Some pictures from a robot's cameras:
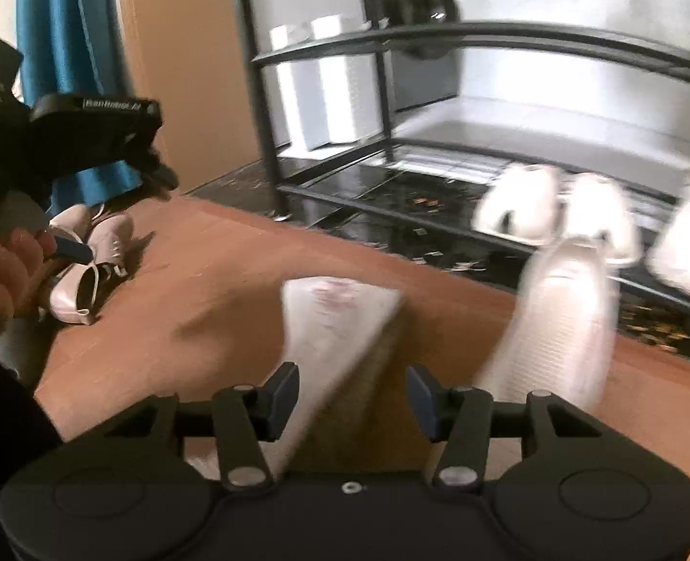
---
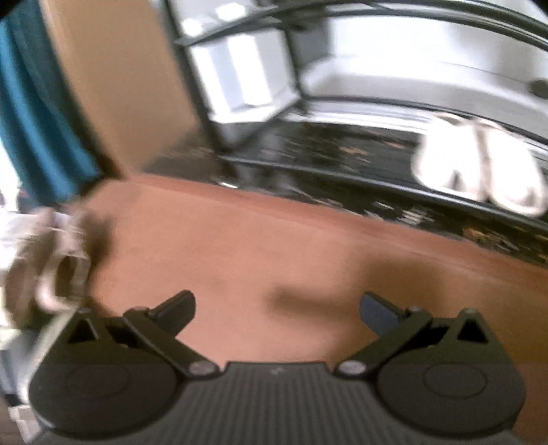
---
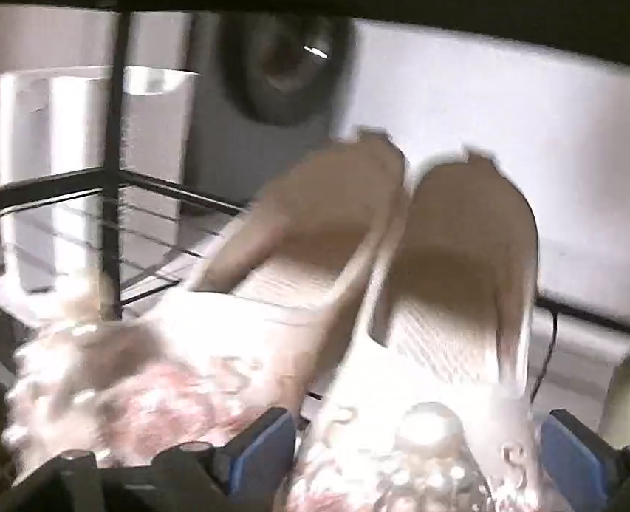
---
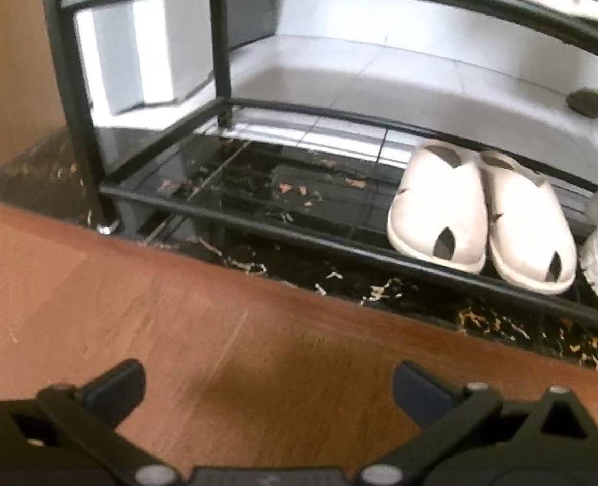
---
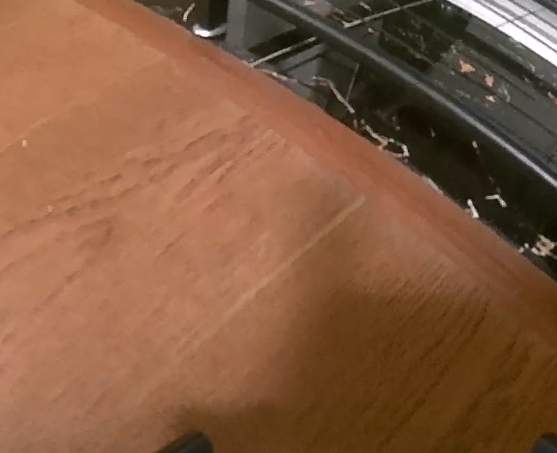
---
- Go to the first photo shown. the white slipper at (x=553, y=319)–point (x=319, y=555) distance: 0.244 m
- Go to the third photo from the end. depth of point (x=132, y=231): 0.888 m
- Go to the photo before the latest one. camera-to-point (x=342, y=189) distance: 0.473 m
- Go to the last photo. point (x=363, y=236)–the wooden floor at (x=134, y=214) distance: 0.123 m
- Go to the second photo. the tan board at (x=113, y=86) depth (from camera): 0.471 m
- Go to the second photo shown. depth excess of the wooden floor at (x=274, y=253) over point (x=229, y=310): 0.040 m
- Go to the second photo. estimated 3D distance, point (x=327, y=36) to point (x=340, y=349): 1.643 m
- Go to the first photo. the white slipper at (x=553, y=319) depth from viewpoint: 0.228 m
